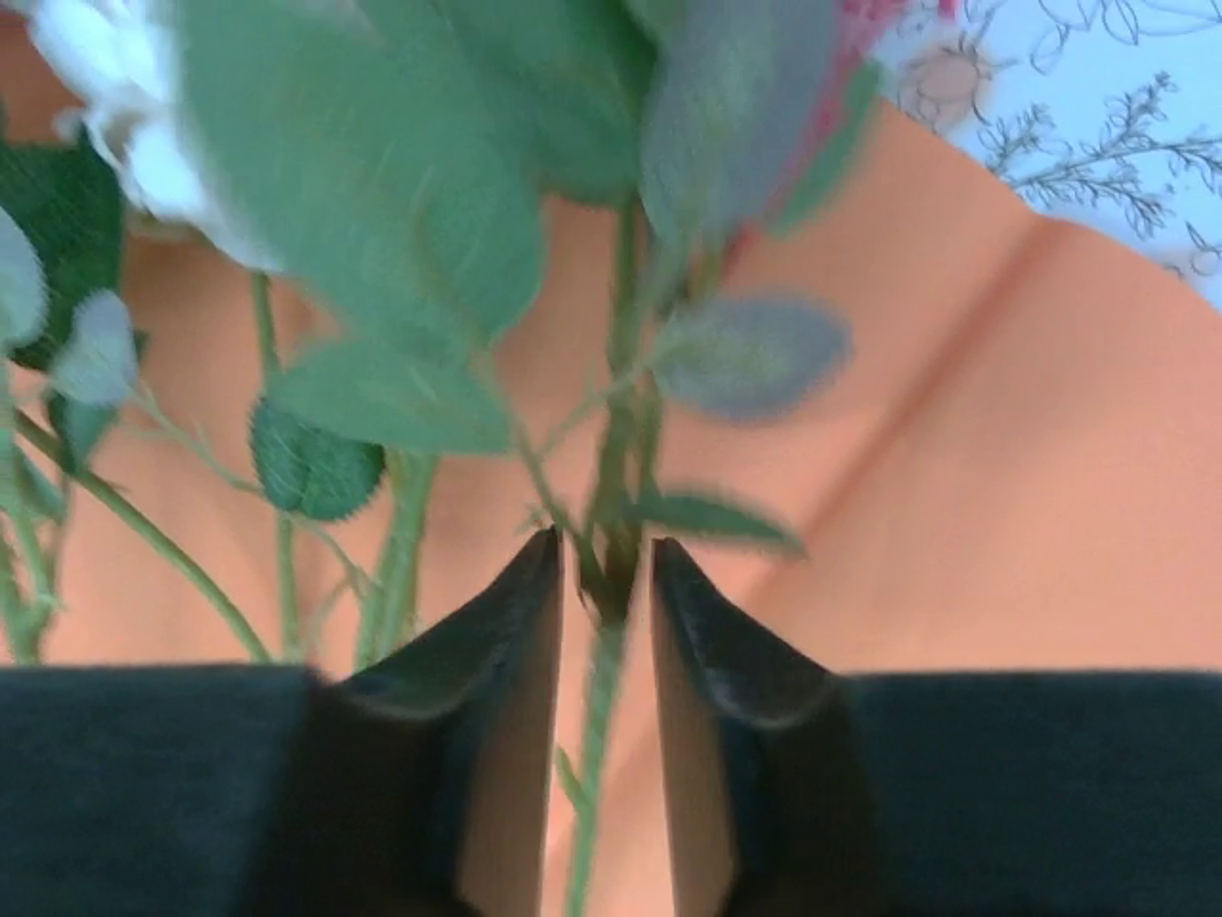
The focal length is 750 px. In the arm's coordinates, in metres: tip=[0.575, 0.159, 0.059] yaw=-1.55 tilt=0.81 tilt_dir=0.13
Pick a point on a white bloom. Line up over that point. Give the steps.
White bloom: pixel (107, 48)
Where the gripper would land: (606, 552)
Gap right in the picture ≈ -0.094 m
Gap up in the picture ≈ 0.097 m
Picture right, in the arm's axes = (cos(yaw), sin(yaw)) = (cos(-1.55), sin(-1.55)) = (0.021, -1.000)
Picture up, in the arm's axes = (-sin(yaw), cos(yaw)) = (1.000, 0.021)
Move = gap right × picture right + gap up × picture up = -0.094 × (0.021, -1.000) + 0.097 × (1.000, 0.021) = (0.095, 0.096) m
Target = tip + move = (0.575, 0.159) + (0.095, 0.096) = (0.670, 0.255) m
Length of the move = √(0.095² + 0.096²) = 0.135 m
Lined up before moving (within 0.02 m)? 0.135 ≥ 0.02, so no
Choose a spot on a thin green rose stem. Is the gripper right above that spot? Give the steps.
Thin green rose stem: pixel (27, 428)
Where the gripper would land: (606, 552)
Gap right in the picture ≈ -0.121 m
Gap up in the picture ≈ 0.025 m
Picture right, in the arm's axes = (cos(yaw), sin(yaw)) = (cos(-1.55), sin(-1.55)) = (0.021, -1.000)
Picture up, in the arm's axes = (-sin(yaw), cos(yaw)) = (1.000, 0.021)
Move = gap right × picture right + gap up × picture up = -0.121 × (0.021, -1.000) + 0.025 × (1.000, 0.021) = (0.022, 0.122) m
Target = tip + move = (0.575, 0.159) + (0.022, 0.122) = (0.597, 0.281) m
Length of the move = √(0.022² + 0.122²) = 0.124 m
Lined up (within 0.02 m)? 0.124 ≥ 0.02, so no
